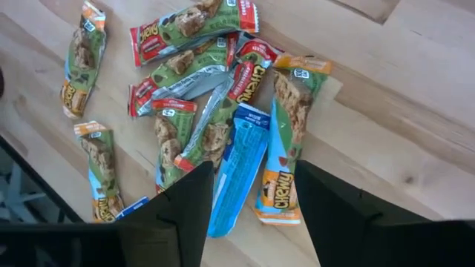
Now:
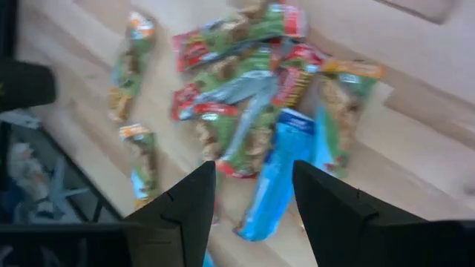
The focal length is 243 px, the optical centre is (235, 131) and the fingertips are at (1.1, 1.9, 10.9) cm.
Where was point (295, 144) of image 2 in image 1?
[252, 139]
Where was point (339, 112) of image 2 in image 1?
[293, 107]
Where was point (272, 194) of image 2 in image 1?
[229, 189]
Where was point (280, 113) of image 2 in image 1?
[236, 108]
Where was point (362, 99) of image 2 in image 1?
[314, 94]
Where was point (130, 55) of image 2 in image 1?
[83, 47]
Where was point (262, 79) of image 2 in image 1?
[219, 74]
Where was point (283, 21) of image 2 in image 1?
[239, 16]
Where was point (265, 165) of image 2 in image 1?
[223, 160]
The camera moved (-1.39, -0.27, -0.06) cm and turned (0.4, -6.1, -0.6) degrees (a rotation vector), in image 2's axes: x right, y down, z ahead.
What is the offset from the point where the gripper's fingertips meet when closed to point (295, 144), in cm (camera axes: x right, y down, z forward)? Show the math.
Match in image 1: (252, 139)
Lens distortion: small
With the camera's turn undone = (252, 139) rotated by (-0.4, 6.1, 0.6) degrees = (278, 141)
Disparity in x = 278 - 295 = -17 px
Pixels from centre = 278 - 235 = 43 px
Depth = (focal length * move right - pixels from centre * move ahead) / disparity = (243 * (-1.39) - 43 * (-0.06)) / (-17) = (-337.77 - (-2.58)) / (-17) = -335.19 / (-17) = 19.7 cm
Right of the camera = (x - centre x) * depth / focal length = (295 - 235) * 19.7 / 243 = 4.9 cm
Down from the camera = (y - centre y) * depth / focal length = (144 - 131) * 19.7 / 243 = 1.1 cm
From the fingertips = (right, down, depth) - fingertips = (4.9, 1.1, 19.7) - (1.1, 1.9, 10.9) = (3.8, -0.8, 8.8) cm
Would the fingertips close on that exact spot? no
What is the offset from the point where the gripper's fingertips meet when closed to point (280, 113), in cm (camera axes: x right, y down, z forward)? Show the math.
Match in image 1: (236, 108)
Lens distortion: small
With the camera's turn undone = (236, 108) rotated by (-0.4, 6.1, 0.6) degrees = (262, 110)
Disparity in x = 262 - 280 = -18 px
Pixels from centre = 262 - 235 = 27 px
Depth = (focal length * move right - pixels from centre * move ahead) / disparity = (243 * (-1.39) - 27 * (-0.06)) / (-18) = (-337.77 - (-1.62)) / (-18) = -336.15 / (-18) = 18.7 cm
Right of the camera = (x - centre x) * depth / focal length = (280 - 235) * 18.7 / 243 = 3.5 cm
Down from the camera = (y - centre y) * depth / focal length = (113 - 131) * 18.7 / 243 = -1.4 cm
From the fingertips = (right, down, depth) - fingertips = (3.5, -1.4, 18.7) - (1.1, 1.9, 10.9) = (2.4, -3.3, 7.8) cm
Would the fingertips close on that exact spot? no
